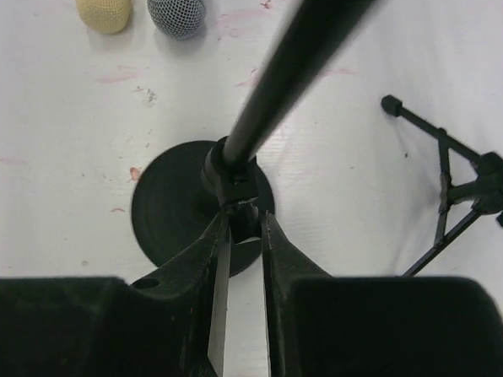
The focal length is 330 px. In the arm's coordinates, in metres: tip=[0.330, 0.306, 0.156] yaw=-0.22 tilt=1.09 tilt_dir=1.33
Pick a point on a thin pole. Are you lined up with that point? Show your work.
Thin pole: at (336, 2)
Where the gripper would land if lowered straight down: (247, 221)
Offset right in the picture ≈ 0.015 m
Offset up in the picture ≈ 0.022 m
Picture right, in the arm's axes = (cos(yaw), sin(yaw)) = (cos(-0.22), sin(-0.22)) = (0.976, -0.218)
Picture up, in the arm's axes = (-sin(yaw), cos(yaw)) = (0.218, 0.976)
Move = offset right · picture right + offset up · picture up = 0.015 · (0.976, -0.218) + 0.022 · (0.218, 0.976) = (0.019, 0.018) m
Goal = tip + move = (0.330, 0.306) + (0.019, 0.018) = (0.349, 0.324) m
Distance to move = √(0.019² + 0.018²) = 0.026 m
Lined up (within 0.02 m)? 0.026 ≥ 0.02, so no
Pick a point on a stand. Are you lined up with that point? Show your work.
Stand: at (499, 189)
Where the gripper would land if lowered straight down: (247, 221)
Offset right in the picture ≈ 0.163 m
Offset up in the picture ≈ 0.024 m
Picture right, in the arm's axes = (cos(yaw), sin(yaw)) = (cos(-0.22), sin(-0.22)) = (0.976, -0.218)
Picture up, in the arm's axes = (-sin(yaw), cos(yaw)) = (0.218, 0.976)
Move = offset right · picture right + offset up · picture up = 0.163 · (0.976, -0.218) + 0.024 · (0.218, 0.976) = (0.164, -0.012) m
Goal = tip + move = (0.330, 0.306) + (0.164, -0.012) = (0.494, 0.294) m
Distance to move = √(0.164² + (-0.012)²) = 0.164 m
Lined up (within 0.02 m)? 0.164 ≥ 0.02, so no
